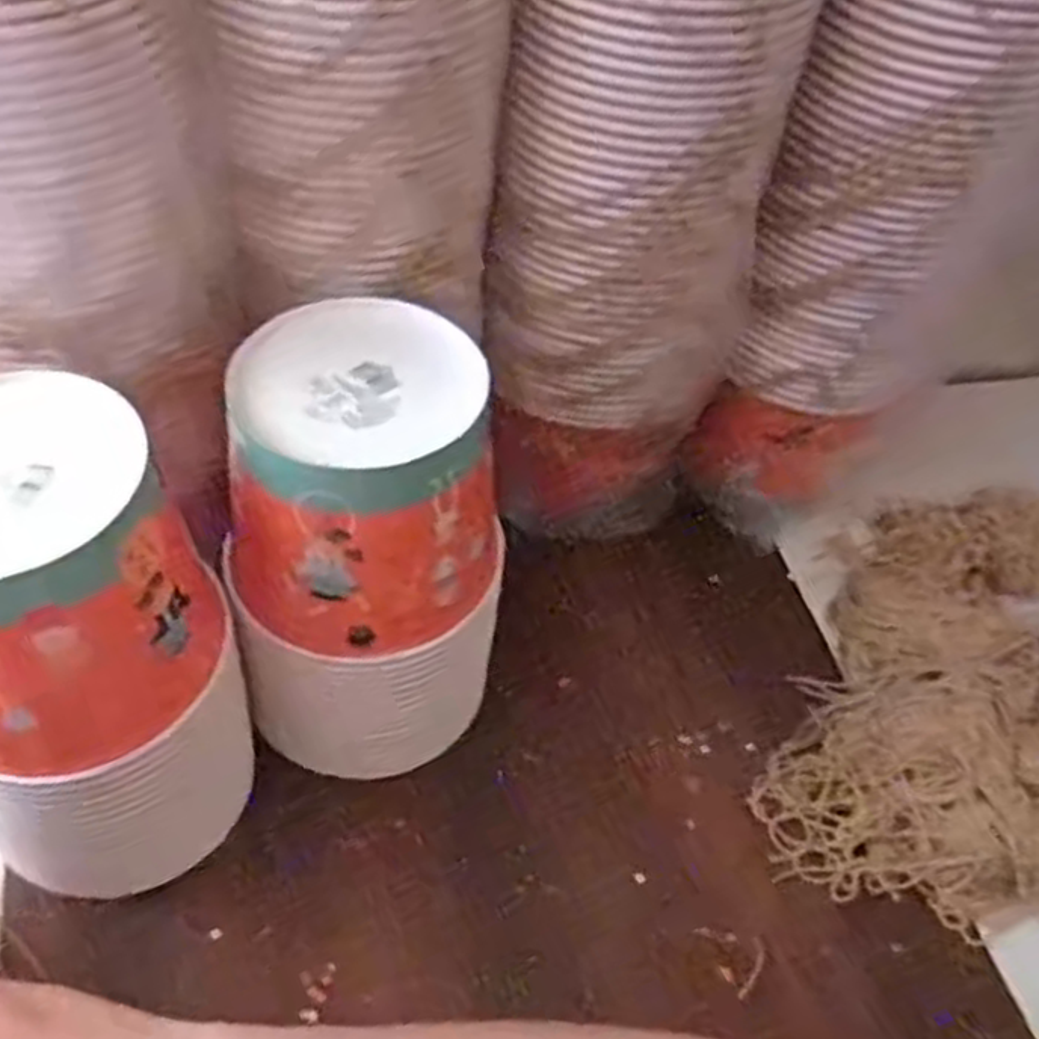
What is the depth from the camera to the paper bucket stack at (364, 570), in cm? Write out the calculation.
Edges: (364, 297), (364, 782)
Actual size across the line of sight ~ 28.4 cm
Size in pixels = 782 - 297 = 485 px
Focal length ~ 1030 px
Depth = focal length * actual size / size in pixels = 1030 * 28.4 / 485 = 60.3 cm
